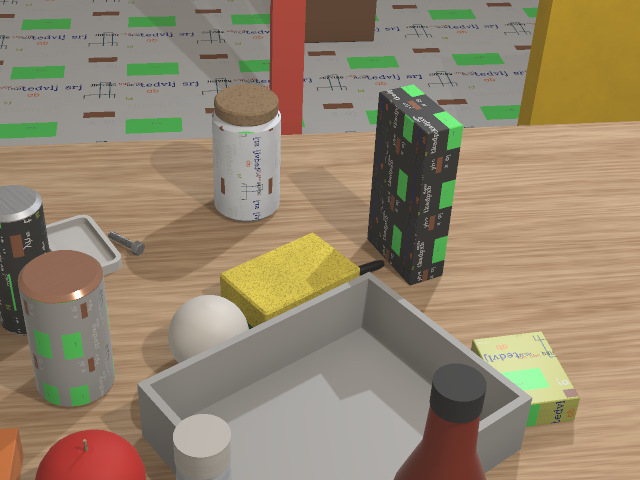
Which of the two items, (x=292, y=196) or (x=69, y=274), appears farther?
(x=292, y=196)

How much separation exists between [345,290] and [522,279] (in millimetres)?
215

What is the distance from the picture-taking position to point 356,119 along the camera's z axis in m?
2.858

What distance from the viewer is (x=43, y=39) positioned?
3191mm

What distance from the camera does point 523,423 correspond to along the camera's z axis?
806 mm

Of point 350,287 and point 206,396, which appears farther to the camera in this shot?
point 350,287

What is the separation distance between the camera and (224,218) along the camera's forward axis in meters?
1.074

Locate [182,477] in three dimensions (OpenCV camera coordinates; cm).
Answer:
(-7.2, 12.4, 52.6)

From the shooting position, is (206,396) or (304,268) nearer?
(206,396)

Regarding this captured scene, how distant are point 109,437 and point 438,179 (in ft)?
1.259

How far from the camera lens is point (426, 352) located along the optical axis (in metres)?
0.874

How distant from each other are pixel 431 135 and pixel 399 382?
8.64 inches

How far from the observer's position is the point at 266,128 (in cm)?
100.6

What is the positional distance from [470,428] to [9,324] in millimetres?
499

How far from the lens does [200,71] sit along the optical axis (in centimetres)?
305.7

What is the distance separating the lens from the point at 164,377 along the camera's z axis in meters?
0.795

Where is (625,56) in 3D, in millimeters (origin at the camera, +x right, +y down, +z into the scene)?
(617, -371, 2037)
